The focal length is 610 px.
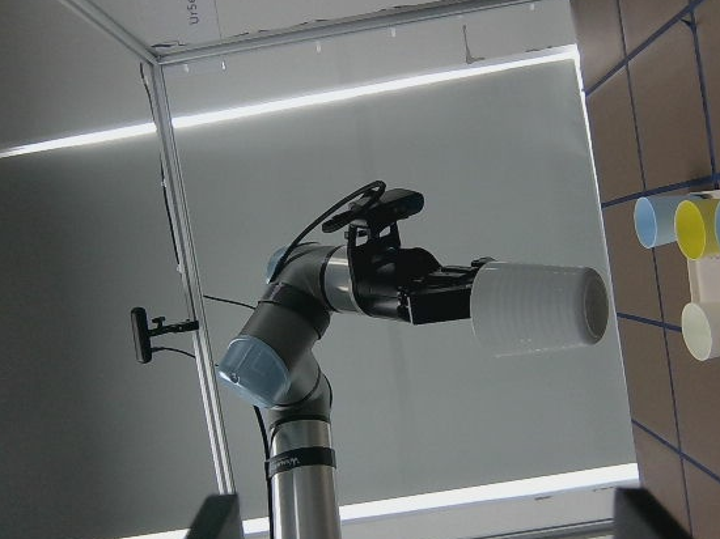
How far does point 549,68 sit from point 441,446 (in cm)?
150.0

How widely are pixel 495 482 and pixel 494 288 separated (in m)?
1.916

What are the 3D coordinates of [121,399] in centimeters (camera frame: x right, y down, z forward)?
(-98.2, 53.6, 252.1)

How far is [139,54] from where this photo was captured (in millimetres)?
1329

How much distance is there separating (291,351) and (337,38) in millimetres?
953

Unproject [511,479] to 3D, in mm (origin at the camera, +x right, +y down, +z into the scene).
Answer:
(571, 795, 2268)

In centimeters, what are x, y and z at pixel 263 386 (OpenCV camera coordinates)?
(-10.0, 12.3, 63.7)

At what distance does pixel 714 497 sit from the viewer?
3.224ft

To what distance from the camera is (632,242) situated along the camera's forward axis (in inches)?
45.43

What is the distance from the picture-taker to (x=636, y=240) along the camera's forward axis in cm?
113.8

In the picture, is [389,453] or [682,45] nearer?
[682,45]

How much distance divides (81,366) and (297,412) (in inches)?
83.20

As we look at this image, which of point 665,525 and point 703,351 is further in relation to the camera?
point 703,351

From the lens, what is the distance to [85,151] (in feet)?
8.061

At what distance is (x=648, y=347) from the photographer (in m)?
1.167

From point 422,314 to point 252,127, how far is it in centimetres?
203.4

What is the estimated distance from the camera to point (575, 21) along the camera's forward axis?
1.280m

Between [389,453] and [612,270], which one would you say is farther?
[389,453]

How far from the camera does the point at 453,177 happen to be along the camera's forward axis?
2394mm

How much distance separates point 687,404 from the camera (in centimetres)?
102.7

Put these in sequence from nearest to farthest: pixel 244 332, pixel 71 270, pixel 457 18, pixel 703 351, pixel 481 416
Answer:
pixel 244 332 < pixel 703 351 < pixel 457 18 < pixel 481 416 < pixel 71 270

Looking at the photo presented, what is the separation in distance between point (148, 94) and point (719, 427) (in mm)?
1288

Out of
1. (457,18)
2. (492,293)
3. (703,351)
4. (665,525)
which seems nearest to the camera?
(665,525)
